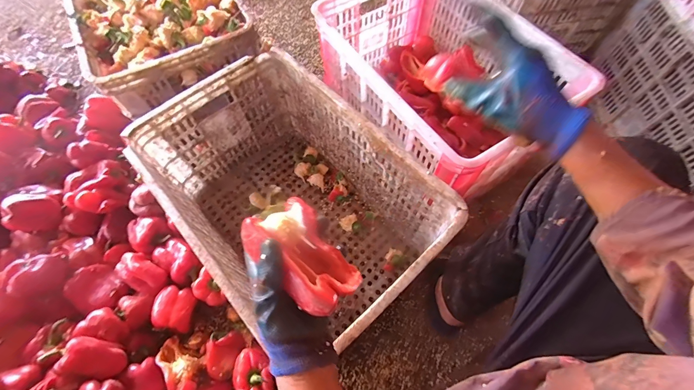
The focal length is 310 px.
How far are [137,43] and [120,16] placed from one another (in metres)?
0.09

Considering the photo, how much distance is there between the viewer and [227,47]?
66.9 cm

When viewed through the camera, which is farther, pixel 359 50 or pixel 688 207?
pixel 359 50

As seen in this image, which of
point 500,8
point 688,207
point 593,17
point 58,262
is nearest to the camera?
point 688,207

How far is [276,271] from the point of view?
302 millimetres

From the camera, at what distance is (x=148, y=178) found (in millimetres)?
506

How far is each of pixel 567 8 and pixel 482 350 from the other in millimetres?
894

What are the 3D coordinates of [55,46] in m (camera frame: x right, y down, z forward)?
(-0.965, -0.493, 1.029)

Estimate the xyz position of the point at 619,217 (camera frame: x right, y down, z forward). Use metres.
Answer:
(0.263, 0.022, 0.300)

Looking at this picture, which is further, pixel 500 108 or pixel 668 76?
pixel 668 76

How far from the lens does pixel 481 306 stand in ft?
1.77

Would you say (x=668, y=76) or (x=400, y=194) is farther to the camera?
(x=668, y=76)

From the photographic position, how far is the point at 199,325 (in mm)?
648

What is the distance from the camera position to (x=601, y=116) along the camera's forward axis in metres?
0.88

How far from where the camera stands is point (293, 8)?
1.12 meters

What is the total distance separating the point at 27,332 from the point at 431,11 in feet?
3.86

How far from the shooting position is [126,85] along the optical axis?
0.62 meters

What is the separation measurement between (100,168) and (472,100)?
0.82 metres

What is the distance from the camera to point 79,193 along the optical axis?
687 millimetres

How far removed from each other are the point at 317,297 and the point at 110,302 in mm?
574

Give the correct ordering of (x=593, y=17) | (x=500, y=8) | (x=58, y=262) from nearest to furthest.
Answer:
(x=58, y=262) → (x=500, y=8) → (x=593, y=17)

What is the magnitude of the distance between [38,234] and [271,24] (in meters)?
0.90

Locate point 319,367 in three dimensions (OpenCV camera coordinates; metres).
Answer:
(-0.027, 0.170, 0.304)
